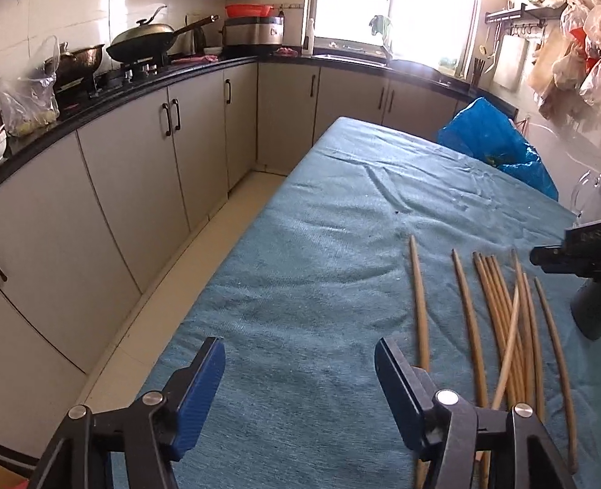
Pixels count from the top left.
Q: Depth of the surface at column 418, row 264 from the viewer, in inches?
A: ~9.6 inches
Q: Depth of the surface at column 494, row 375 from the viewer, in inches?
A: ~6.6 inches
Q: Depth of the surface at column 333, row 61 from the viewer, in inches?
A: ~48.4 inches
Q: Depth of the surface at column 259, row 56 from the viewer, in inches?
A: ~51.2 inches
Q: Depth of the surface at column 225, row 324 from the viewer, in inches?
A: ~7.2 inches
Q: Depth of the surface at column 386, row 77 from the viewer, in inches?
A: ~47.4 inches
